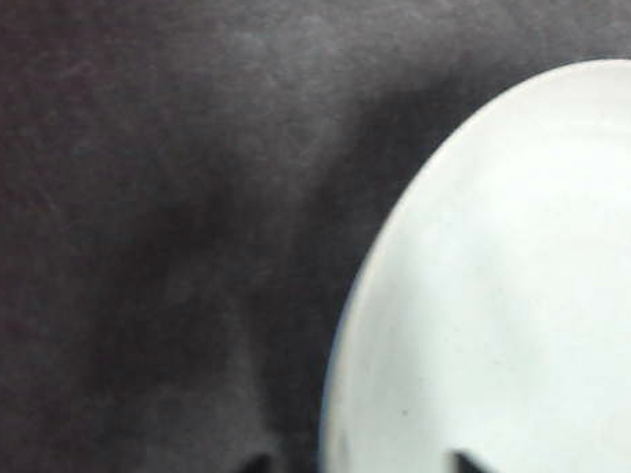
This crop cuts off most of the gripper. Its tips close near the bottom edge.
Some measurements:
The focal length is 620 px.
How far in front of the end effector tip, along its axis, is the white plate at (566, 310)?
[A] 8 cm [B] 12 cm [C] 3 cm [D] 5 cm
Answer:
[A]
Could you work out how far sideways the hand has to go to line up with the white plate?
[A] right by 6 cm [B] left by 6 cm
Answer:
[A]
